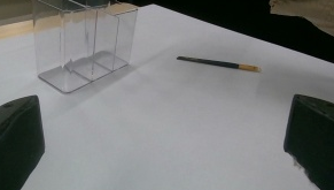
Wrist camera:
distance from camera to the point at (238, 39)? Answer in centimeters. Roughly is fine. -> About 58 centimeters
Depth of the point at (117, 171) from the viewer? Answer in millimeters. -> About 215 millimeters
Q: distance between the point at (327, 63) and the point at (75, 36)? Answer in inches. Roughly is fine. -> About 21 inches
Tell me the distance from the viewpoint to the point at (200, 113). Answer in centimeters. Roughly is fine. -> About 31 centimeters
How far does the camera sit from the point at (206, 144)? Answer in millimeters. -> About 270 millimeters
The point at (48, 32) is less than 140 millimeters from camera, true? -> No
